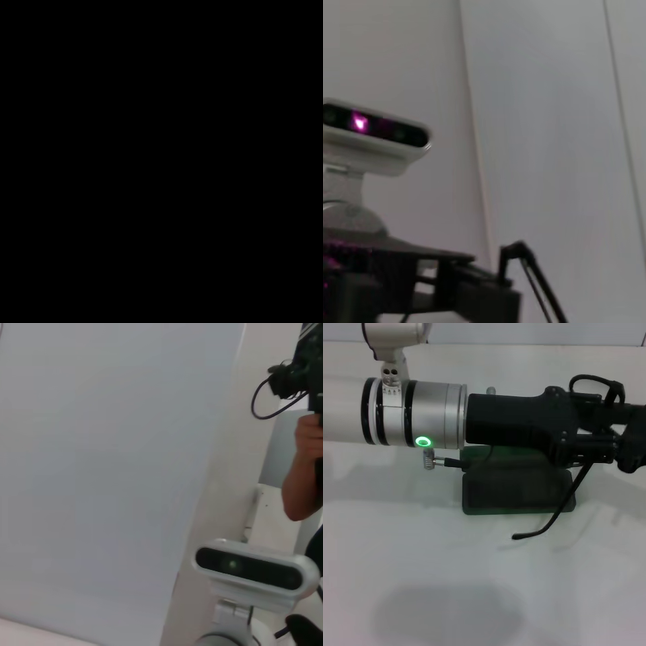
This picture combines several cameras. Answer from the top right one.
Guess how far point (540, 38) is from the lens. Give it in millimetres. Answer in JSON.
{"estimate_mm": 680}
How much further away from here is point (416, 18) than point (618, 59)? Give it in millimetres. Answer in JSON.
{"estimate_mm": 198}
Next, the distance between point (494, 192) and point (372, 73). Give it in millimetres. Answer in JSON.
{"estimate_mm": 310}
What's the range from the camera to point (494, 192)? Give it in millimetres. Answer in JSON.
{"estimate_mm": 777}
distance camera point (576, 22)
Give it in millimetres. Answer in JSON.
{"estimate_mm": 624}
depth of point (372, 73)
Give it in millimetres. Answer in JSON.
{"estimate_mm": 721}
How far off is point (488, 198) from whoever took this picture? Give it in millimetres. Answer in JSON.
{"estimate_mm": 787}
